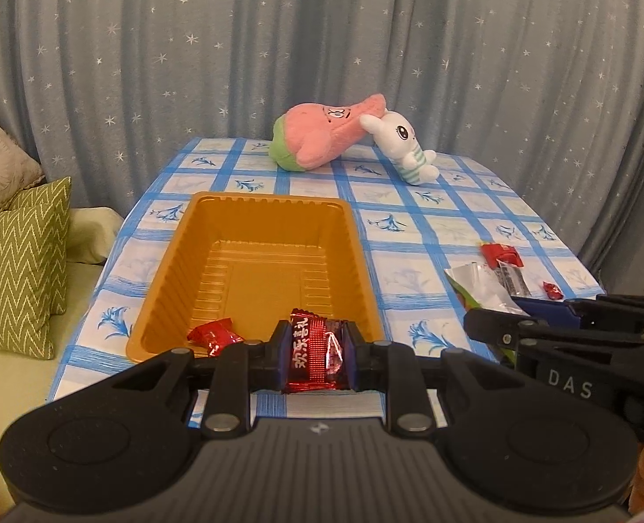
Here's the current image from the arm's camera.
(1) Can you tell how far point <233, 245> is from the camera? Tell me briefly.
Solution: 44.0 cm or so.
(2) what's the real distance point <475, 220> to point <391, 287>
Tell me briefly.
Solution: roughly 27.5 cm
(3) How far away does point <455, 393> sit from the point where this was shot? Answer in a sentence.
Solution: The depth is 7.8 cm.
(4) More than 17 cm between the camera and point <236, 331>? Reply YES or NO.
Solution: YES
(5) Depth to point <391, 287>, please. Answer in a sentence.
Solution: Its depth is about 41.1 cm.
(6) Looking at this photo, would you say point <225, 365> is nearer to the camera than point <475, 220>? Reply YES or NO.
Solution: YES
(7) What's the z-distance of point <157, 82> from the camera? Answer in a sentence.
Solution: It's 68.4 cm away.
